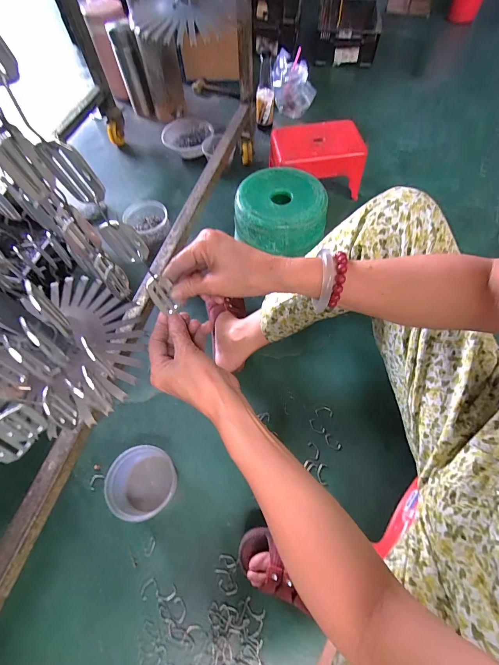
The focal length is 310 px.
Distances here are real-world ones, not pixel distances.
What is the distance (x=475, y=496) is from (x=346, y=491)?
10.87 inches

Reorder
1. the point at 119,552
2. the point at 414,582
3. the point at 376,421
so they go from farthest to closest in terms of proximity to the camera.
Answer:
the point at 376,421
the point at 119,552
the point at 414,582

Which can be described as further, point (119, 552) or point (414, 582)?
point (119, 552)

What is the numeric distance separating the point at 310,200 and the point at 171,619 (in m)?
0.833

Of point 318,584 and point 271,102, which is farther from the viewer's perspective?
point 271,102

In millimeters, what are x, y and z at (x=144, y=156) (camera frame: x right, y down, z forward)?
(-354, -595, 1056)

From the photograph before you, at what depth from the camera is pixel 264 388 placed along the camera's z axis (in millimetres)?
660

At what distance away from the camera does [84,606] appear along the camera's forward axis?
521 mm

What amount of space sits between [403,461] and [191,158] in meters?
1.024

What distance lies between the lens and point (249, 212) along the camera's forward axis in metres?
0.691

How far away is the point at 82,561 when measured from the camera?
0.549 m

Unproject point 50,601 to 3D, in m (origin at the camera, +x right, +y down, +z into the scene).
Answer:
(-0.337, 0.456, 0.530)

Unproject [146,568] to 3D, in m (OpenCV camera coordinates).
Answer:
(-0.176, 0.402, 0.533)

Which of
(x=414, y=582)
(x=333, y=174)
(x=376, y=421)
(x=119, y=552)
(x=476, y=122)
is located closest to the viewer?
(x=414, y=582)

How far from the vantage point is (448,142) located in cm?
107.7

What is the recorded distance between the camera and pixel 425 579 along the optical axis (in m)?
0.336

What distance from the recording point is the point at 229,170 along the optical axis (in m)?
0.999

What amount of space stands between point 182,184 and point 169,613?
1.038m

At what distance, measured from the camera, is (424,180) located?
1018mm

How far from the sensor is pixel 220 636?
1.600 ft

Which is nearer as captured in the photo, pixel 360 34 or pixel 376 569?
pixel 376 569

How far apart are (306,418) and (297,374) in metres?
0.097

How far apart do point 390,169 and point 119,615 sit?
131.1cm
